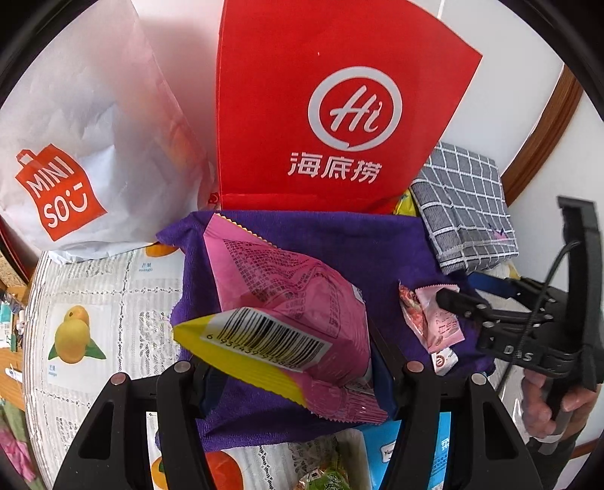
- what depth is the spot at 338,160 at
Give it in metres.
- 0.205 m
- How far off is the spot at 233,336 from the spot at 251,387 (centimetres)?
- 13.1 cm
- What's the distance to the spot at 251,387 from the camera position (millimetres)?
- 169 mm
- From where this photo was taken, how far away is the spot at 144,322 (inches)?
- 7.1 in
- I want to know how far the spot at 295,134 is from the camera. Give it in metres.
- 0.174 m
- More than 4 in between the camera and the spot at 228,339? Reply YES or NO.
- NO
